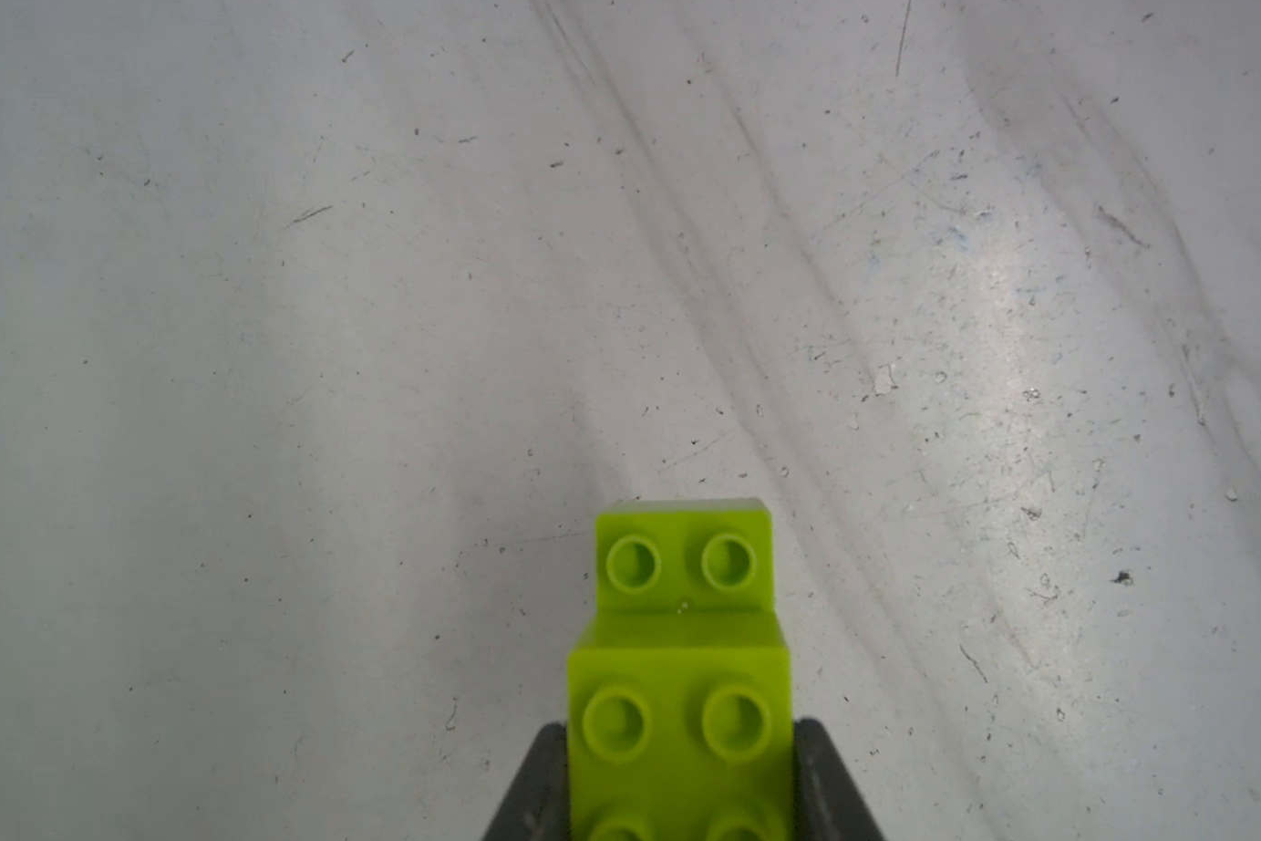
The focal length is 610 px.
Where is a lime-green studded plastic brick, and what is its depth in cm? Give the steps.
Pixel: (680, 696)
Edge pixels: (569, 726), (791, 721)
Span in pixels = √((791 - 569)² + (726 - 721)²) = 222 px
True span ≈ 3.0 cm
Distance = focal length × true span / span in pixels = 610 × 3.0 / 222 = 8.2 cm
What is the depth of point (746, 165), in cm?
19.6
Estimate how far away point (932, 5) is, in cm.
19.6
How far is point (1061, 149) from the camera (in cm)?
19.5
